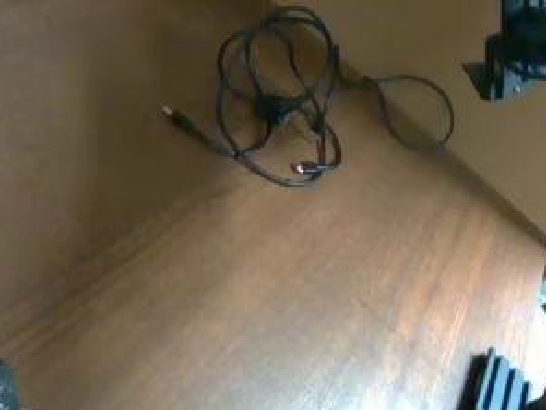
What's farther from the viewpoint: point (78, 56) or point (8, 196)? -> point (78, 56)
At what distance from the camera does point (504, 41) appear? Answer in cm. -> 59.4 cm
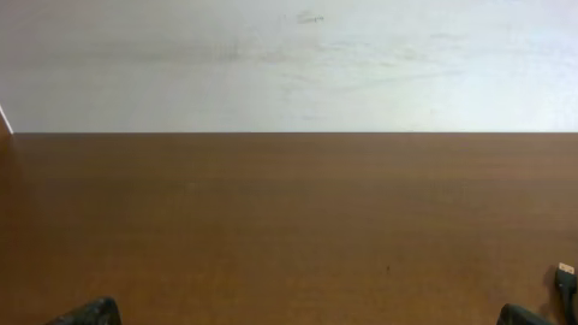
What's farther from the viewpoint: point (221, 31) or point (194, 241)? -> point (221, 31)
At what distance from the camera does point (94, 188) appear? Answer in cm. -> 50.9 cm
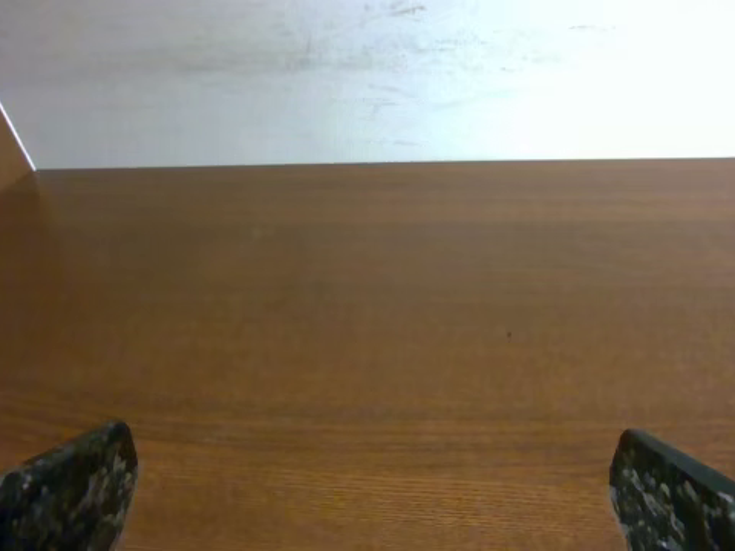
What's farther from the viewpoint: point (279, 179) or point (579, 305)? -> point (279, 179)
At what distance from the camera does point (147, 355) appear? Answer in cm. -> 36.8 cm
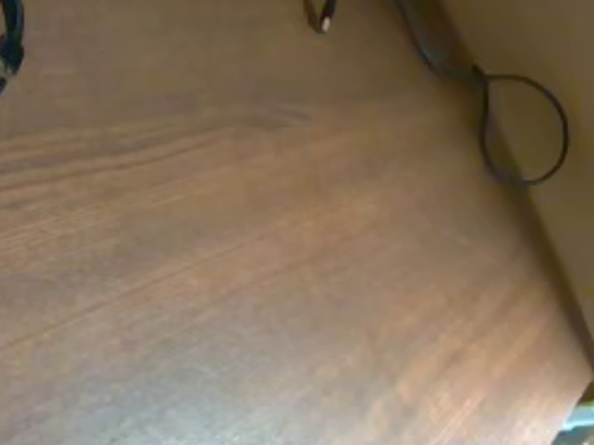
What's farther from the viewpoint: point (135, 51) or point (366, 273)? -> point (366, 273)
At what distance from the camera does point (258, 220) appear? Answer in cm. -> 56.6 cm
